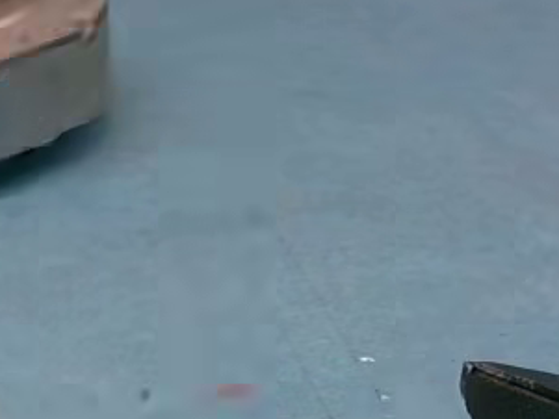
Query: I need to know which is nearer the camera, pixel (357, 82) or pixel (19, 145).
Result: Pixel (19, 145)
Query: closest to cam between pixel (550, 355) and pixel (481, 56)?
Result: Pixel (550, 355)
Query: What depth would a depth sensor at the camera report for pixel (220, 86)? Roughly is fine. Don't use digits.
Result: Twenty-four centimetres
Query: Pick the nearer of pixel (467, 136) and pixel (292, 408).
Result: Pixel (292, 408)
